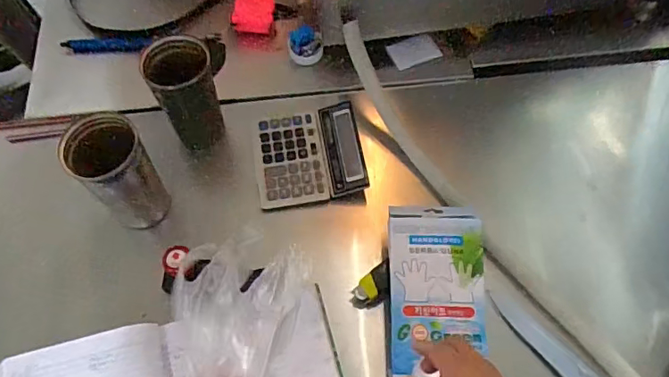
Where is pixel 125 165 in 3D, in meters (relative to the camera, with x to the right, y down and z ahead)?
(-0.240, -0.026, 0.588)

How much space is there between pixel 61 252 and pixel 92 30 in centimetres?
50.5

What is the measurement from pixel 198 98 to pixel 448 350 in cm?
45.1

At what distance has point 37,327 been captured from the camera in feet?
3.54

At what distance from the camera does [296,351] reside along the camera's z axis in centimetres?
57.3

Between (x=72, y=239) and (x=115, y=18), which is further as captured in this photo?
(x=72, y=239)

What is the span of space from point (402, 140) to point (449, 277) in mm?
214

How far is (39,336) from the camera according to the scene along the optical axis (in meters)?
1.09

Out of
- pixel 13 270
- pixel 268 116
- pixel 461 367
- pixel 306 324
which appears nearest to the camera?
pixel 461 367

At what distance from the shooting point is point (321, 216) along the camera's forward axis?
69.8cm

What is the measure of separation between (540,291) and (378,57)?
1.380 feet

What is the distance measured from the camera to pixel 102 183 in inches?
22.97

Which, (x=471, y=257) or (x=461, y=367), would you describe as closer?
(x=461, y=367)

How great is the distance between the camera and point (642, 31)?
85.5cm

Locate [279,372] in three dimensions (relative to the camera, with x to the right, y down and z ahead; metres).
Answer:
(-0.060, 0.202, 0.562)

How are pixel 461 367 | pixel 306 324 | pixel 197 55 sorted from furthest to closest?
pixel 197 55 → pixel 306 324 → pixel 461 367

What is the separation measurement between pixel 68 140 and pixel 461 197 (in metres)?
0.49

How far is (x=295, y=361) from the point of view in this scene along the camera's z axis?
568 millimetres

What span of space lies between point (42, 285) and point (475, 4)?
1023 millimetres

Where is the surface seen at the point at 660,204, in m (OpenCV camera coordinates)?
(0.445, 0.021, 0.701)

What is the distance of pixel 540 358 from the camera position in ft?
1.99

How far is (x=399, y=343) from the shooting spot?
577 mm
